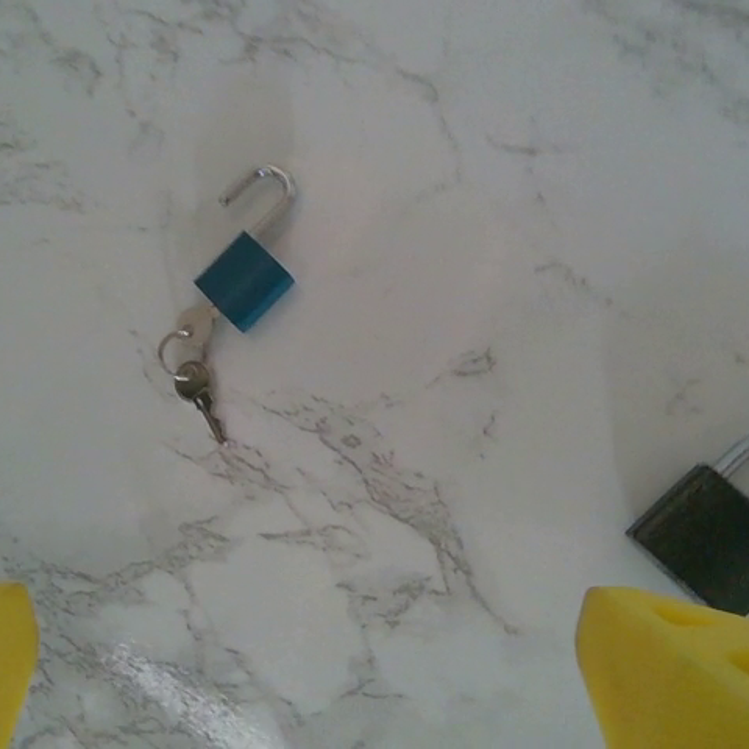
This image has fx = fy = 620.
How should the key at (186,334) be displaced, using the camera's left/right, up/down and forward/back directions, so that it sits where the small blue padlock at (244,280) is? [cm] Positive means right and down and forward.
2.0, -1.7, -0.8

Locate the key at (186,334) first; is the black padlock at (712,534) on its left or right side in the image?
right

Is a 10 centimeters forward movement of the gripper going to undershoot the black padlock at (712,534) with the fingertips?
no

